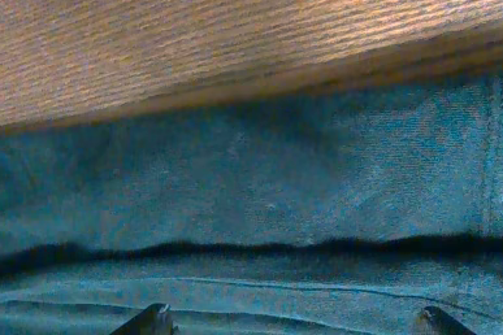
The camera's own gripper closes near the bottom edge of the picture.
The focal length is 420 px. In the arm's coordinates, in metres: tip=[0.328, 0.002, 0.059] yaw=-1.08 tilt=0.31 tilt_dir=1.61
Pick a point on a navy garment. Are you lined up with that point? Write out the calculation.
Navy garment: pixel (303, 217)
Spot straight below the gripper: (337, 228)
Error right in the picture ≈ -0.012 m
Error up in the picture ≈ 0.002 m
Picture right, in the arm's axes = (cos(yaw), sin(yaw)) = (cos(-1.08), sin(-1.08)) = (0.471, -0.882)
Picture up, in the arm's axes = (-sin(yaw), cos(yaw)) = (0.882, 0.471)
Move = error right × picture right + error up × picture up = -0.012 × (0.471, -0.882) + 0.002 × (0.882, 0.471) = (-0.004, 0.012) m
New position = tip + move = (0.328, 0.002) + (-0.004, 0.012) = (0.324, 0.014) m
Distance to move = √((-0.004)² + 0.012²) = 0.013 m
Lined up (within 0.02 m)? 0.013 < 0.02, so yes
